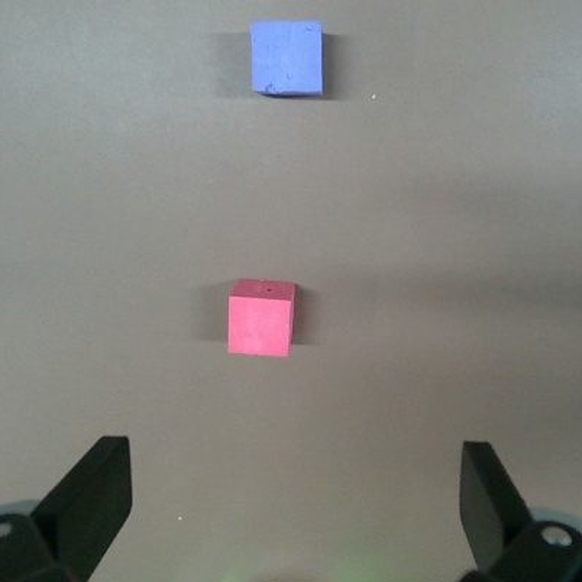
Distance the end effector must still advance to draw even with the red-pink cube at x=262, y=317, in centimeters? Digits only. 38.1
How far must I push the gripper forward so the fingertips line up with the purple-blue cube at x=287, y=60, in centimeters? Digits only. 34.0
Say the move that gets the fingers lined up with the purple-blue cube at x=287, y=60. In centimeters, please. 2.9 to the left; 20.7 up
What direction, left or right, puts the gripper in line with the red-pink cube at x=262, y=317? left
